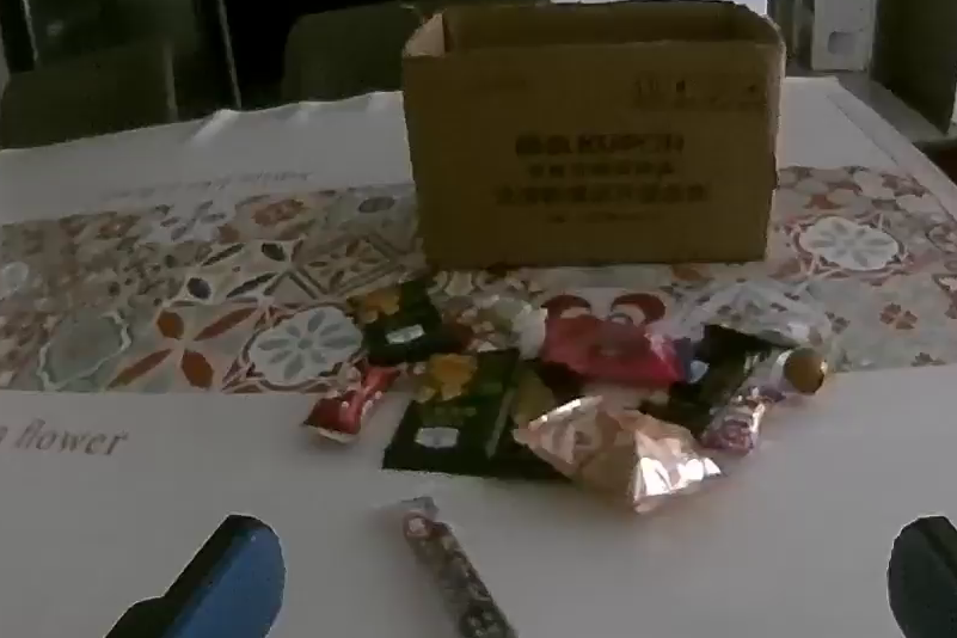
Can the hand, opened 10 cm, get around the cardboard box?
no
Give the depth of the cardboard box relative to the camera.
It's about 44.4 cm away.
